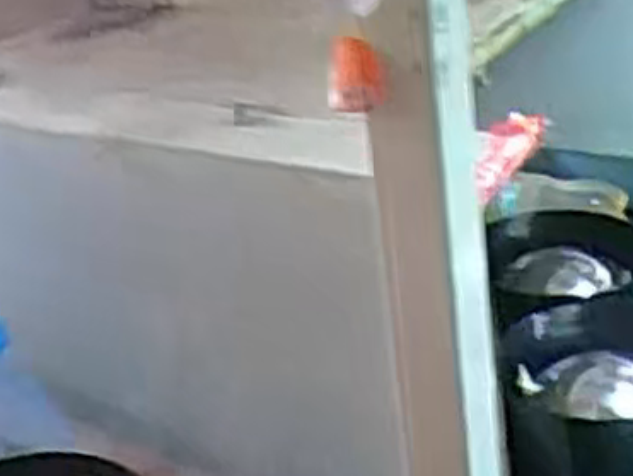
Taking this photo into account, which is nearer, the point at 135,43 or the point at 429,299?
the point at 429,299

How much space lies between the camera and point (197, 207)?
27.52 inches

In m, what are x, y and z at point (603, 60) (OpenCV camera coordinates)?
(0.250, -0.155, 1.058)

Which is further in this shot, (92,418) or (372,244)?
(92,418)

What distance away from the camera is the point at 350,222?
620 millimetres

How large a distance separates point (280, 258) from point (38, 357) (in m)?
0.249

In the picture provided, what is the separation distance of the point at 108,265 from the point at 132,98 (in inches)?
4.56

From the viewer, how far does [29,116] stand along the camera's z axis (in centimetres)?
75.8

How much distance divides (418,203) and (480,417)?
0.122 metres

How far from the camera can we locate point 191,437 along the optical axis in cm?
81.0

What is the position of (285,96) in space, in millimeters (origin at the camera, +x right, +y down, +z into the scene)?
(-17, -80, 696)

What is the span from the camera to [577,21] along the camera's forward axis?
103.5cm

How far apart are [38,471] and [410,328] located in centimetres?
21.0

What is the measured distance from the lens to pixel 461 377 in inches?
24.63

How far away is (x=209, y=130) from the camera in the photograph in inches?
27.13

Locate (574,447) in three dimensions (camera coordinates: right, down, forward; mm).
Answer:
(145, 118, 677)

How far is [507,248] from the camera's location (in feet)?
2.762

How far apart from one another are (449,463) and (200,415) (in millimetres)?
199

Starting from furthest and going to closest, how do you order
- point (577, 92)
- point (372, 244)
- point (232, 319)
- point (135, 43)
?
point (577, 92) → point (135, 43) → point (232, 319) → point (372, 244)

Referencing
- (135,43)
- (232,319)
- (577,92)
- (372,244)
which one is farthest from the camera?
(577,92)

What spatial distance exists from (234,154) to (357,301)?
0.101 meters

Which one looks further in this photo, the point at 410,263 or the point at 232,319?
the point at 232,319

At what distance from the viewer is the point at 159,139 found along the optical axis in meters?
0.679
